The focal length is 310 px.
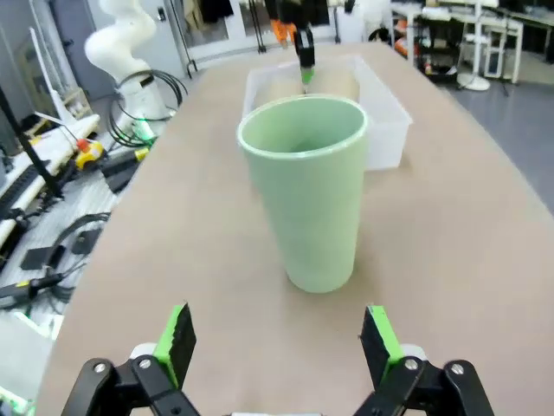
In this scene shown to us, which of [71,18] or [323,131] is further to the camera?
[71,18]

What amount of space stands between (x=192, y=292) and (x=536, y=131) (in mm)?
2685

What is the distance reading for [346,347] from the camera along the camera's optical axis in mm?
244

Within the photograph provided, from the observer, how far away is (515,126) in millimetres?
1867

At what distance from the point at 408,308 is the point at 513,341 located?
108 millimetres

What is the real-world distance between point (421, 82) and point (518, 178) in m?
0.35

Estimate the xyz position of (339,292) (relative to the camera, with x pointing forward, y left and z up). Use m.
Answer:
(0.284, -0.057, -0.067)

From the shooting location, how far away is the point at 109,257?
370 mm

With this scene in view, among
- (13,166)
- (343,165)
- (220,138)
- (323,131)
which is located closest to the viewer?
(343,165)

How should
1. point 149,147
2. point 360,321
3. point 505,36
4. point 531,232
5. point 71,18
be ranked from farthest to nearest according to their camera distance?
point 71,18
point 505,36
point 149,147
point 531,232
point 360,321

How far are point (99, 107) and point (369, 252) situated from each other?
4.70 metres

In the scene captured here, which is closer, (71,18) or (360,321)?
(360,321)

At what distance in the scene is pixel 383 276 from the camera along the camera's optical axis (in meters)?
0.29

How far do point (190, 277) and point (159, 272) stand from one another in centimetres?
4.3

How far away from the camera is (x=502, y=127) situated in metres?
1.88

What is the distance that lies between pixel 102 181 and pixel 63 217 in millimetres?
156

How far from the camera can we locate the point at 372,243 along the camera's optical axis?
318mm

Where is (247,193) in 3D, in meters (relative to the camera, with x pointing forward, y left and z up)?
(0.411, 0.040, 0.035)

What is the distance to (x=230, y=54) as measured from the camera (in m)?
3.72

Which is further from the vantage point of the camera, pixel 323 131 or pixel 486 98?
pixel 486 98

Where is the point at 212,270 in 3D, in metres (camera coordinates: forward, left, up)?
(0.328, 0.070, -0.054)

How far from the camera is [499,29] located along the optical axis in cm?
209.4

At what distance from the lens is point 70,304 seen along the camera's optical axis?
1.057 ft
